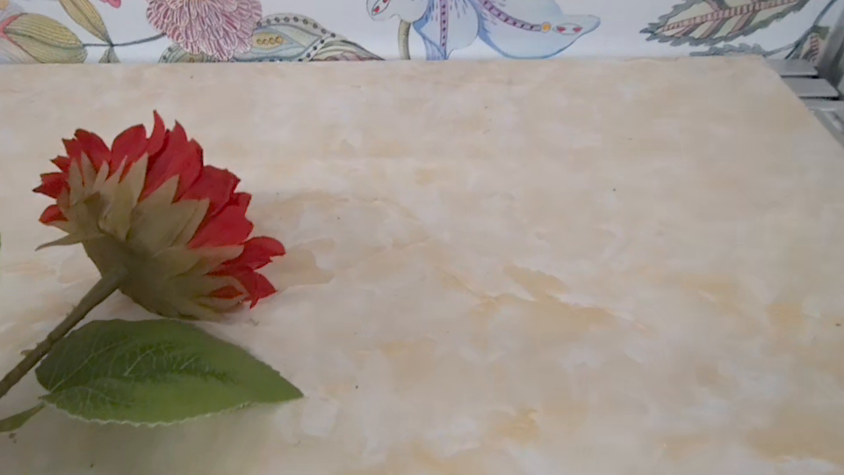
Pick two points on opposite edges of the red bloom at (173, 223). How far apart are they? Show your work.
Real size ≈ 9.5 cm
Edges: (67, 153), (274, 291)
Apparent size = √((274 - 67)² + (291 - 153)²) = 249 px
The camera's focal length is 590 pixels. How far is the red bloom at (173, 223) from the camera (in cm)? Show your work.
Distance from the camera = focal length × real size / apparent size = 590 × 9.5 / 249 = 22.5 cm
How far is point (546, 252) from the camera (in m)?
0.274
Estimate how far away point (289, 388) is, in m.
0.228
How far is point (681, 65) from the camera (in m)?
0.395
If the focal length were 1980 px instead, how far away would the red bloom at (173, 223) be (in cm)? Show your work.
Distance from the camera = focal length × real size / apparent size = 1980 × 9.5 / 249 = 75.5 cm
